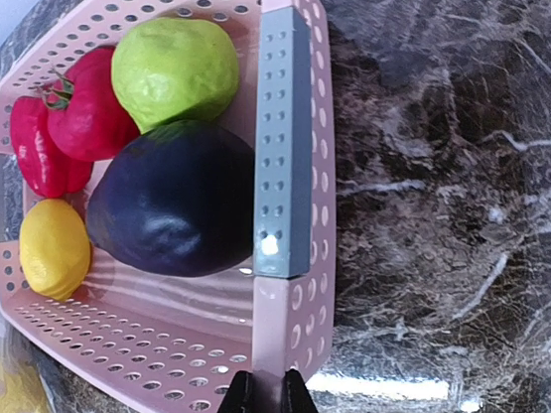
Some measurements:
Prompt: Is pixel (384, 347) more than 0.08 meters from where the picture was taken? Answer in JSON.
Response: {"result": true}

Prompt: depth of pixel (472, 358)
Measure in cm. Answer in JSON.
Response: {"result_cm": 14.4}

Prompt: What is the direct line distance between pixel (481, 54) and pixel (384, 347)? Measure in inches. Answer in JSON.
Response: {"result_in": 6.4}

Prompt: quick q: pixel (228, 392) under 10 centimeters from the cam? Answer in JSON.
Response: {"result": true}

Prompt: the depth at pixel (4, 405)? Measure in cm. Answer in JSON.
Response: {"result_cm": 23.5}

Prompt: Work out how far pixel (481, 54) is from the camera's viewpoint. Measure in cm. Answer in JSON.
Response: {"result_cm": 14.0}

